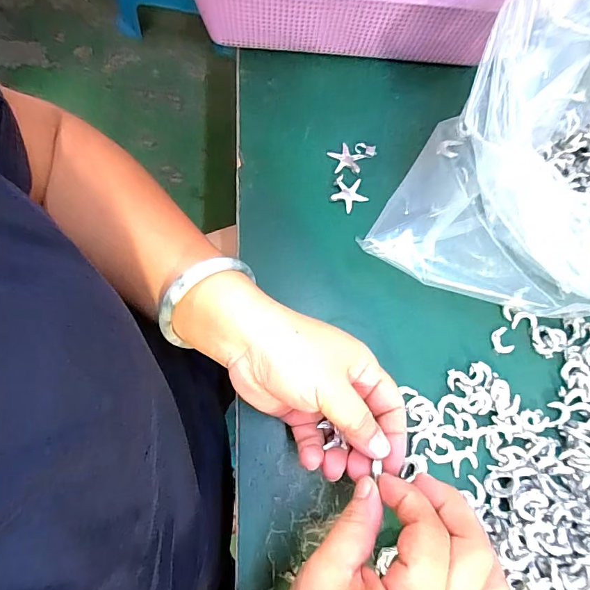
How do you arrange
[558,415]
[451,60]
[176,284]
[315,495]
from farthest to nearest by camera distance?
1. [451,60]
2. [558,415]
3. [315,495]
4. [176,284]

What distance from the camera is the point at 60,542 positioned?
0.448 feet

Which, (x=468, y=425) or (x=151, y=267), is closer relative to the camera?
(x=151, y=267)

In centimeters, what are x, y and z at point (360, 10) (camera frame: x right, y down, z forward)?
(4.6, -20.3, 30.4)

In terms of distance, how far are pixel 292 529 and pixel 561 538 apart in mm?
169

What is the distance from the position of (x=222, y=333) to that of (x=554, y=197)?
0.25 metres

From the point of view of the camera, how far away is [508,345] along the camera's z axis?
1.001ft

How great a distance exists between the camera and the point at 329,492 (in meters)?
0.27

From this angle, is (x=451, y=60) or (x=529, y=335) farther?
(x=451, y=60)

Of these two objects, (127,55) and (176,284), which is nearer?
(176,284)

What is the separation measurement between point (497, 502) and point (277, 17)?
1.239 feet

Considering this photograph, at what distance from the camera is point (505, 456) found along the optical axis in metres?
0.28

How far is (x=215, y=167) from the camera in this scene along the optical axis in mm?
1157

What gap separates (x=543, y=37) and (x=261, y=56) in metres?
0.21

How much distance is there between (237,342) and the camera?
227 mm

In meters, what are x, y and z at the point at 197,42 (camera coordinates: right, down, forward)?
(-0.283, -0.711, 1.178)

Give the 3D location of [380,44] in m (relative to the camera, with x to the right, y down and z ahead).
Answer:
(0.069, -0.204, 0.347)

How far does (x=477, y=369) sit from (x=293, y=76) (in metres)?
0.28

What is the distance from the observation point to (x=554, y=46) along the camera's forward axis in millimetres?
252

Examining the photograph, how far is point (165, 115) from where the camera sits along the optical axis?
1190mm

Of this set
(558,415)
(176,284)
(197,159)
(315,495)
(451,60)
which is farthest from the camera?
(197,159)

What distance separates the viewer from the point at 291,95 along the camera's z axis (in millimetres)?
354

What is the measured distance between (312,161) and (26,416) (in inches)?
10.76
